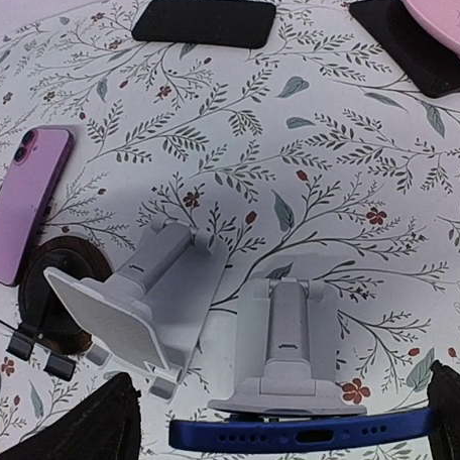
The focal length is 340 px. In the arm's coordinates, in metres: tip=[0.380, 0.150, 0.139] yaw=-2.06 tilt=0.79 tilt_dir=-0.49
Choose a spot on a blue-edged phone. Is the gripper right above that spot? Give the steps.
Blue-edged phone: pixel (348, 432)
Spot straight below the gripper: (283, 393)
Error right in the image ≈ 0.014 m
Error up in the image ≈ -0.006 m
Image right, in the arm's axes = (cos(yaw), sin(yaw)) = (cos(-2.06), sin(-2.06)) = (-0.470, -0.883)
Image up, in the arm's axes = (-sin(yaw), cos(yaw)) = (0.883, -0.470)
Move = error right * image right + error up * image up = 0.014 * (-0.470, -0.883) + (-0.006) * (0.883, -0.470) = (-0.012, -0.010) m
Goal = tip + move = (0.380, 0.150) + (-0.012, -0.010) = (0.368, 0.140) m
Length of the move = sqrt((-0.012)^2 + (-0.010)^2) = 0.016 m
Lined up (within 0.02 m)? 0.016 < 0.02, so yes
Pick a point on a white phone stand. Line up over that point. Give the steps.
White phone stand: pixel (166, 318)
Spot straight below the gripper: (283, 393)
Error right in the image ≈ -0.079 m
Error up in the image ≈ 0.029 m
Image right, in the arm's axes = (cos(yaw), sin(yaw)) = (cos(-2.06), sin(-2.06)) = (-0.470, -0.883)
Image up, in the arm's axes = (-sin(yaw), cos(yaw)) = (0.883, -0.470)
Move = error right * image right + error up * image up = -0.079 * (-0.470, -0.883) + 0.029 * (0.883, -0.470) = (0.063, 0.056) m
Goal = tip + move = (0.380, 0.150) + (0.063, 0.056) = (0.443, 0.206) m
Length of the move = sqrt(0.063^2 + 0.056^2) = 0.084 m
Already lined up (within 0.02 m)? 0.084 >= 0.02, so no
